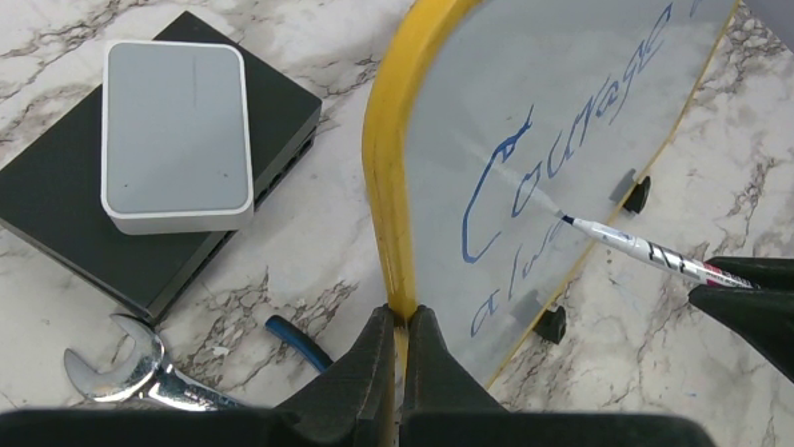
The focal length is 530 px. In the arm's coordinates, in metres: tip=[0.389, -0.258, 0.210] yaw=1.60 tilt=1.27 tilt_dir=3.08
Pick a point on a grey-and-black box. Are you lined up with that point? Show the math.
Grey-and-black box: at (167, 148)
Spot straight below the gripper: (406, 320)
Gap right in the picture ≈ -0.099 m
Gap up in the picture ≈ 0.112 m
Picture right, in the arm's axes = (cos(yaw), sin(yaw)) = (cos(1.60), sin(1.60)) = (-0.029, 1.000)
Picture up, in the arm's axes = (-sin(yaw), cos(yaw)) = (-1.000, -0.029)
Move = gap right × picture right + gap up × picture up = -0.099 × (-0.029, 1.000) + 0.112 × (-1.000, -0.029) = (-0.109, -0.102) m
Goal = tip + move = (0.389, -0.258) + (-0.109, -0.102) = (0.280, -0.360) m
Length of the move = √((-0.109)² + (-0.102)²) = 0.149 m
Lined up (within 0.02 m)? 0.149 ≥ 0.02, so no
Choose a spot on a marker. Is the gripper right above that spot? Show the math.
Marker: at (639, 247)
Spot straight below the gripper: (406, 320)
Gap right in the picture ≈ 0.121 m
Gap up in the picture ≈ 0.055 m
Picture right, in the arm's axes = (cos(yaw), sin(yaw)) = (cos(1.60), sin(1.60)) = (-0.029, 1.000)
Picture up, in the arm's axes = (-sin(yaw), cos(yaw)) = (-1.000, -0.029)
Move = gap right × picture right + gap up × picture up = 0.121 × (-0.029, 1.000) + 0.055 × (-1.000, -0.029) = (-0.059, 0.119) m
Goal = tip + move = (0.389, -0.258) + (-0.059, 0.119) = (0.330, -0.139) m
Length of the move = √((-0.059)² + 0.119²) = 0.133 m
Lined up (within 0.02 m)? 0.133 ≥ 0.02, so no
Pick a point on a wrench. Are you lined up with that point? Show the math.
Wrench: at (124, 375)
Spot straight below the gripper: (406, 320)
Gap right in the picture ≈ -0.114 m
Gap up in the picture ≈ 0.008 m (measured in the arm's xy plane; from this camera angle, the point appears below the landing spot)
Picture right, in the arm's axes = (cos(yaw), sin(yaw)) = (cos(1.60), sin(1.60)) = (-0.029, 1.000)
Picture up, in the arm's axes = (-sin(yaw), cos(yaw)) = (-1.000, -0.029)
Move = gap right × picture right + gap up × picture up = -0.114 × (-0.029, 1.000) + 0.008 × (-1.000, -0.029) = (-0.005, -0.114) m
Goal = tip + move = (0.389, -0.258) + (-0.005, -0.114) = (0.384, -0.372) m
Length of the move = √((-0.005)² + (-0.114)²) = 0.114 m
Lined up (within 0.02 m)? 0.114 ≥ 0.02, so no
